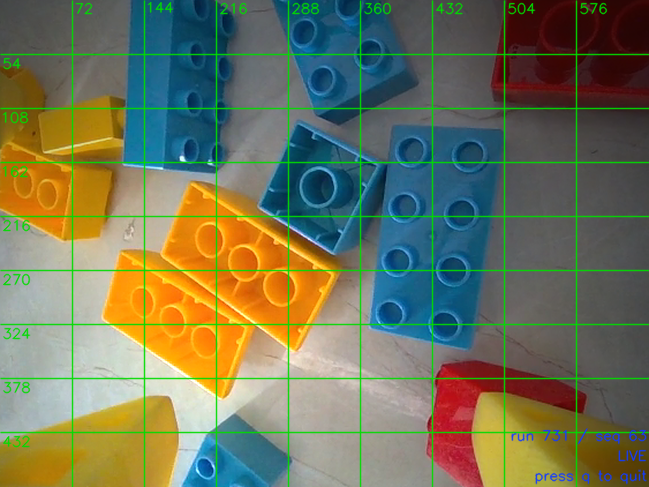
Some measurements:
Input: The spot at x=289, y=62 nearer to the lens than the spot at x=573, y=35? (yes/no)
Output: No
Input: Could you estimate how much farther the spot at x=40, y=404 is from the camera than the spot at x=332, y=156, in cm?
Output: Approximately 9 cm.
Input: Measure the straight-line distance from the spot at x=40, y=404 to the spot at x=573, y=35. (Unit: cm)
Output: About 29 cm, straight-line.
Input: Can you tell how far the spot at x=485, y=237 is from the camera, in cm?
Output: Its depth is about 13 cm.
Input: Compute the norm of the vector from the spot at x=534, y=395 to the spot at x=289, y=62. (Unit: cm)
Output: Roughly 14 cm in a straight line.
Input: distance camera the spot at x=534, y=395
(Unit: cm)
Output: It's 13 cm away.
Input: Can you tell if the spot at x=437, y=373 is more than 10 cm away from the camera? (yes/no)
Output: Yes
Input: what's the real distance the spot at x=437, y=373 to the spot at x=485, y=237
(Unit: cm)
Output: Roughly 5 cm in a straight line.
